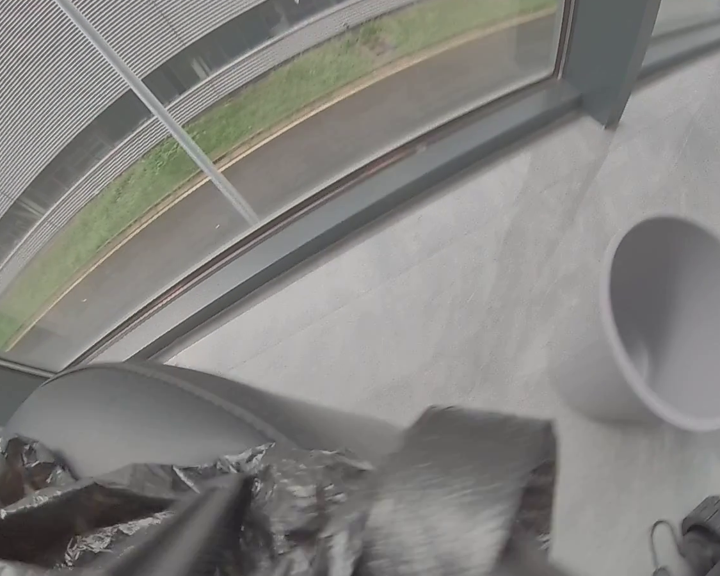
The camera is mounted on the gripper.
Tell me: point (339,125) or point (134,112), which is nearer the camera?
Point (134,112).
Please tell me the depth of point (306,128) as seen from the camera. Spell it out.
Fifty-one centimetres.
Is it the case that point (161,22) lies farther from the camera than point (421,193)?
No.
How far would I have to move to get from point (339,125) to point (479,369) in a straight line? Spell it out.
Forty-six centimetres.
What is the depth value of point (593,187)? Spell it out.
Fifty-six centimetres.
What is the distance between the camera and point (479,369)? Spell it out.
Forty-nine centimetres.
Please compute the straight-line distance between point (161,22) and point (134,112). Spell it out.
Twelve centimetres.
